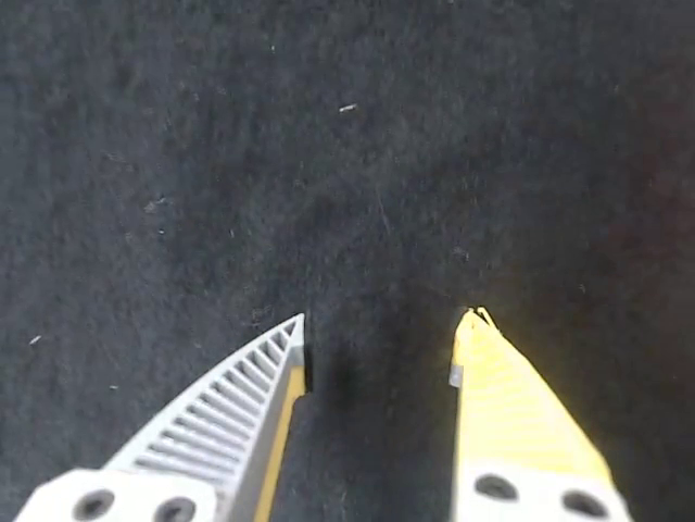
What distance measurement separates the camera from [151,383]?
0.143 metres

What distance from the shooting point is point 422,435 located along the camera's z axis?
13.8 cm

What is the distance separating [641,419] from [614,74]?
9.4 centimetres

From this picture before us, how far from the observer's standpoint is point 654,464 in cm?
13.3

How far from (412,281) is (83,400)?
4.02 inches

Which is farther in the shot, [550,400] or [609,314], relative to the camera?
[609,314]

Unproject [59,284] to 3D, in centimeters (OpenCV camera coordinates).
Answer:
(-8.2, 0.9, 14.7)

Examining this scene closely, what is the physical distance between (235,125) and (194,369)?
0.234 ft

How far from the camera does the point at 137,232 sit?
145 millimetres

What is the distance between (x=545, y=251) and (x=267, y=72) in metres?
0.094

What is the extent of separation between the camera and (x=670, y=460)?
0.133 m

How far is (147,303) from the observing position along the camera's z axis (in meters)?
0.144

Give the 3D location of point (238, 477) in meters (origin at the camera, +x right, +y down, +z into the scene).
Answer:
(-0.015, 0.035, 0.078)

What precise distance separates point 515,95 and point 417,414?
0.306 feet

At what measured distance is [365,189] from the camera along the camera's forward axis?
0.462 ft

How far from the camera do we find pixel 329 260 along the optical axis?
0.462ft

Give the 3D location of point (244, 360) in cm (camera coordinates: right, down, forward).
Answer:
(-2.0, 2.3, 10.7)

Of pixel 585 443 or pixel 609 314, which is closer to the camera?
pixel 585 443

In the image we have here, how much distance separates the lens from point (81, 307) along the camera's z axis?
14.6 centimetres

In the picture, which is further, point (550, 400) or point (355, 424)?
point (355, 424)

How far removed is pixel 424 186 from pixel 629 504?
10.3cm
